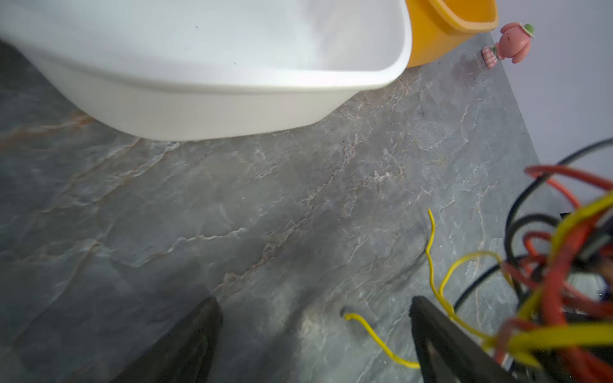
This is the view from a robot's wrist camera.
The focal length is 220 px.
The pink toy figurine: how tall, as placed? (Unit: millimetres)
57 millimeters.

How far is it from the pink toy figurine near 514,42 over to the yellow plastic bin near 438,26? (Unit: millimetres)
313 millimeters.

